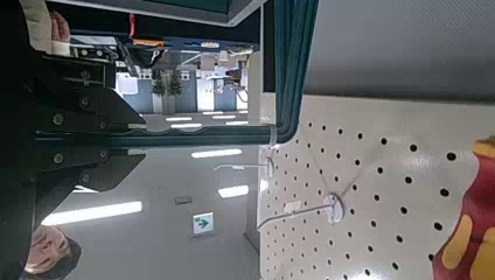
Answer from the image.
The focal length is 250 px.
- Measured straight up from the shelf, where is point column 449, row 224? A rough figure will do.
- approx. 27 mm
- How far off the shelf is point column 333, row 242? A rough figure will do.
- approx. 24 mm
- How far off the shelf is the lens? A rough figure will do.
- approx. 239 mm
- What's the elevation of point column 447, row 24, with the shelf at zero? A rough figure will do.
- approx. 0 mm
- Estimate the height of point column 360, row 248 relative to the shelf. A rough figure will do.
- approx. 26 mm
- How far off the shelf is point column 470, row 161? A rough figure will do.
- approx. 28 mm
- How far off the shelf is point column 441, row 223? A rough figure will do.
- approx. 27 mm
